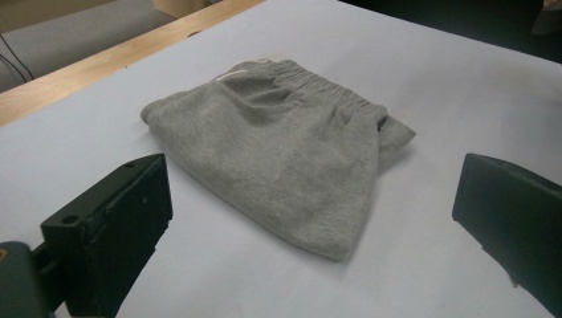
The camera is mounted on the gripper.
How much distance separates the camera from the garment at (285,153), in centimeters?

24.8 centimeters

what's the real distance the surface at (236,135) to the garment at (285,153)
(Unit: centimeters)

5.3 centimeters

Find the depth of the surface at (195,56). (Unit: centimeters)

40.7 centimeters

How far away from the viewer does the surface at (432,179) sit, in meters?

0.275 meters

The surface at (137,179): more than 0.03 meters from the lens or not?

yes

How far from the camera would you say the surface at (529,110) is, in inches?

13.7 inches

